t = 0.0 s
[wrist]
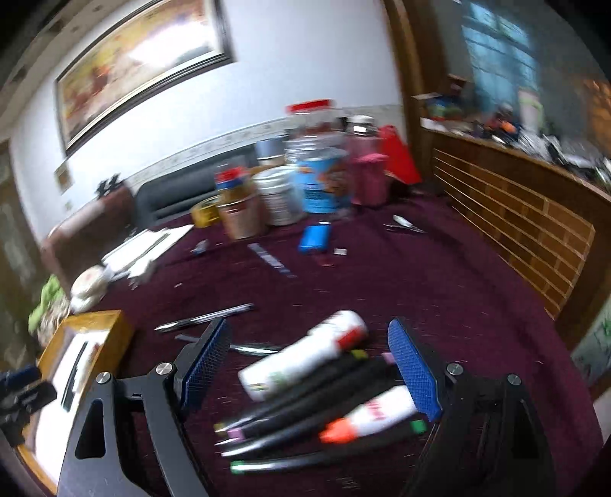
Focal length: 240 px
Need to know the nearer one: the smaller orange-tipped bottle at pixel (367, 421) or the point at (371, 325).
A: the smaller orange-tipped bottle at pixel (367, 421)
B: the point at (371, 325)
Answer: A
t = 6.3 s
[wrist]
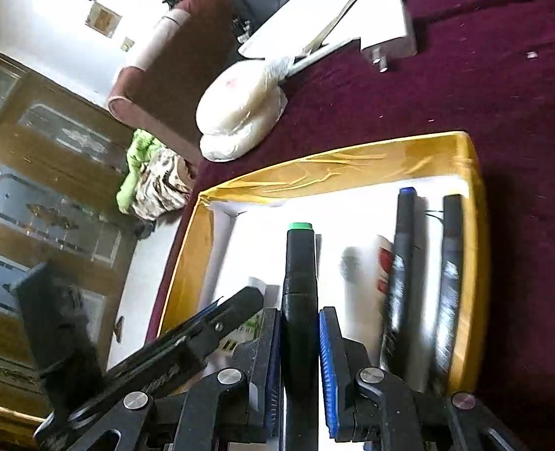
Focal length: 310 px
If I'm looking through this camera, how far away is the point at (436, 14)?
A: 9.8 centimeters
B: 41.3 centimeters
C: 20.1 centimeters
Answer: C
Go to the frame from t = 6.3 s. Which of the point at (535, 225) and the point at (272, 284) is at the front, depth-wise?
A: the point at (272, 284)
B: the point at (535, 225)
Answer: B
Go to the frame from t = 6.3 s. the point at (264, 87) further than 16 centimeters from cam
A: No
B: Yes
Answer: B
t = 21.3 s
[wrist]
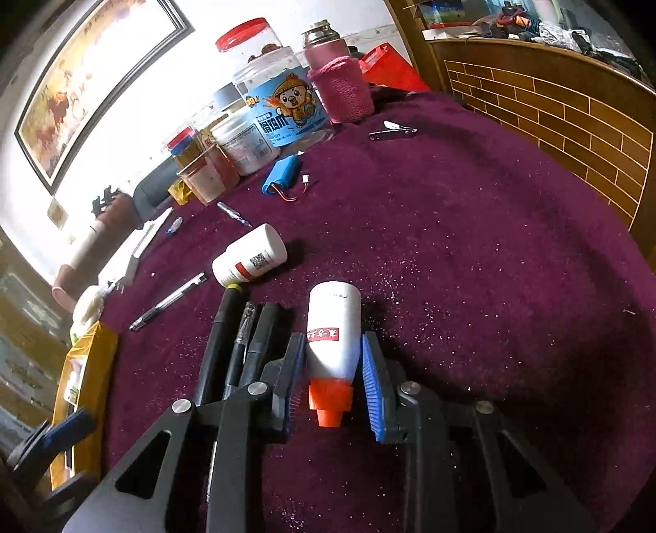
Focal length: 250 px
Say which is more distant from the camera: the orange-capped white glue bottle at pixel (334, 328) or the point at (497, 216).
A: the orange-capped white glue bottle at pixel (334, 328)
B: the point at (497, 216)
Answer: B
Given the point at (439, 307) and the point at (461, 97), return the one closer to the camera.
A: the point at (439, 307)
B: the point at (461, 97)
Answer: A
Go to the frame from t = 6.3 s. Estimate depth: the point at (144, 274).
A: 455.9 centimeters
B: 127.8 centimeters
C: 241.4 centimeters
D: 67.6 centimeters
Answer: C
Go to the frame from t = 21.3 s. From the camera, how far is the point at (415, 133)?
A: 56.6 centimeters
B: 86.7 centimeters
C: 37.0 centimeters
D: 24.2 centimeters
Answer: D
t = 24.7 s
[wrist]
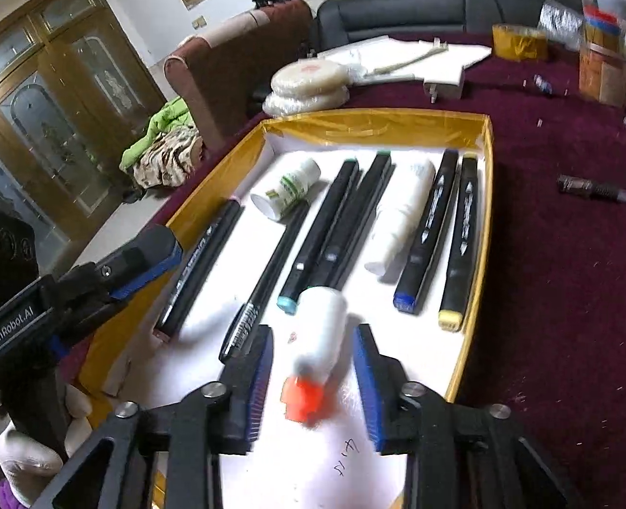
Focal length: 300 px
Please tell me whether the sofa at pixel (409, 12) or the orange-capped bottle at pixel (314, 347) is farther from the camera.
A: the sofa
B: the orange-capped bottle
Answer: A
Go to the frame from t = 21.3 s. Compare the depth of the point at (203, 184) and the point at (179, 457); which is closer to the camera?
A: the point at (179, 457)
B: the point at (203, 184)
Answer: A
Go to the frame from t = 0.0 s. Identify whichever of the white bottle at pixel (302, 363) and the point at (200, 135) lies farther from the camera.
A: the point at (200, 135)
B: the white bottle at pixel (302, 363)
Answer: A
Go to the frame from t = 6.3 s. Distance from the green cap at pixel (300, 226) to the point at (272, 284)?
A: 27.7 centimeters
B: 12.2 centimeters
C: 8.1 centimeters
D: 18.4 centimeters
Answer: C
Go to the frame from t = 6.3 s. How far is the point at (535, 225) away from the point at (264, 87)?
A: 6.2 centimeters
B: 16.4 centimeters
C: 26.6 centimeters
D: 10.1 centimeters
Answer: C
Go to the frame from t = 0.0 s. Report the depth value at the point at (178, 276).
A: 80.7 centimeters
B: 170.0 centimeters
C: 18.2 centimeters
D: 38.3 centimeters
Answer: D
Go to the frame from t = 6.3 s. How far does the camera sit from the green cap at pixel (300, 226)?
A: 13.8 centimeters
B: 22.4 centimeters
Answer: A
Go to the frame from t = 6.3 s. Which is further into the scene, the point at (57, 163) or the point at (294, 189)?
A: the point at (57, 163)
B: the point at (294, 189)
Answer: A
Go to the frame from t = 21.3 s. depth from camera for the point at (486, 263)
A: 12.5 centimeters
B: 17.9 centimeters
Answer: A
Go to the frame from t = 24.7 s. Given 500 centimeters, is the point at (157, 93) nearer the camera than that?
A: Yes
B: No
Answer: A
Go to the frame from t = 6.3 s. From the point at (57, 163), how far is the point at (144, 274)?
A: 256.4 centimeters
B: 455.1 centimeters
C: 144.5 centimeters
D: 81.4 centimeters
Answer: C
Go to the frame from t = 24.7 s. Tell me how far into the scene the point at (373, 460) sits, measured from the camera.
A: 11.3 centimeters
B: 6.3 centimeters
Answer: A
